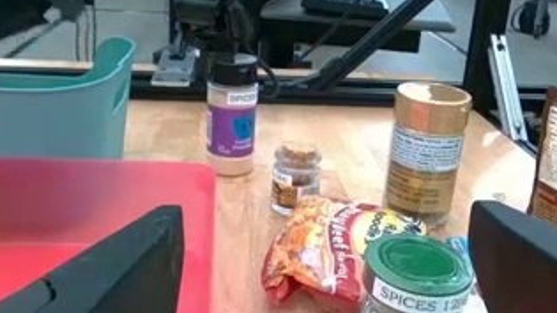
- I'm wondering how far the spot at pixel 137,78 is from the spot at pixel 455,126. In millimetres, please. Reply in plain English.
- distance from the spot at pixel 455,126 to the spot at pixel 137,78 is roughly 461 mm
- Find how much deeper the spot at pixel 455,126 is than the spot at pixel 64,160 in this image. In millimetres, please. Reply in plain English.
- Seen from the camera, the spot at pixel 455,126 lies further off than the spot at pixel 64,160 by about 66 mm.
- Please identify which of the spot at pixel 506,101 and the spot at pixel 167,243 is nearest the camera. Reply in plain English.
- Comparing how far the spot at pixel 506,101 and the spot at pixel 167,243 are from the camera, the nearer is the spot at pixel 167,243.
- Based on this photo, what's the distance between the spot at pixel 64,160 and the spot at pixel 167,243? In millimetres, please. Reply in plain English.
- Going straight from the spot at pixel 64,160 to the spot at pixel 167,243 covers 328 mm.
